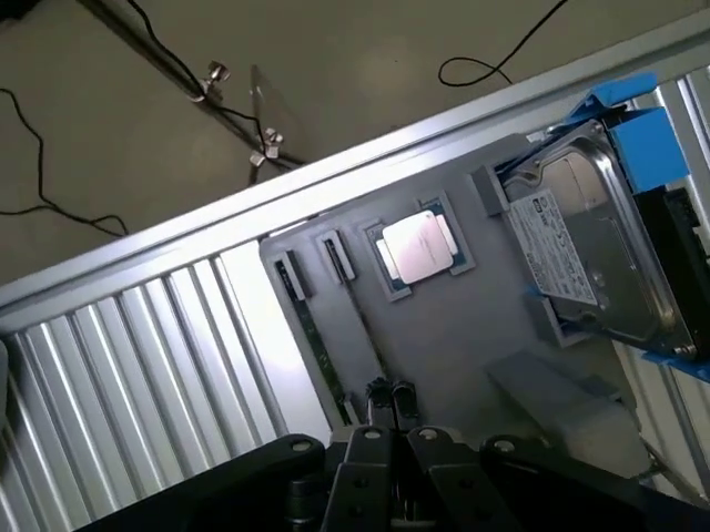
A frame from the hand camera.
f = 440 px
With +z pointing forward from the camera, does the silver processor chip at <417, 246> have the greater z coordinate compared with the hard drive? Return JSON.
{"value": "yes"}
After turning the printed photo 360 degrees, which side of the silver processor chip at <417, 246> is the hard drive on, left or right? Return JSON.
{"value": "right"}
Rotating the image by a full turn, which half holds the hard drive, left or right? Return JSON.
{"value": "right"}
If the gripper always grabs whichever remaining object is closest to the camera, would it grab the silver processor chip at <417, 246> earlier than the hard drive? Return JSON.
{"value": "no"}
